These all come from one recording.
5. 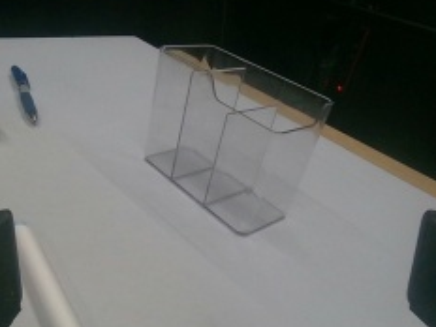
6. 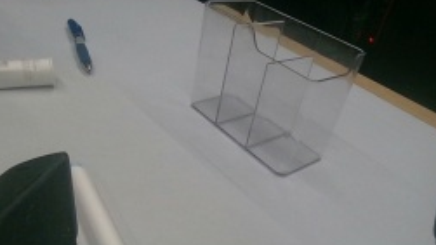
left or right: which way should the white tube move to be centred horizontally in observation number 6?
right
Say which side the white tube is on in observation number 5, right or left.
left
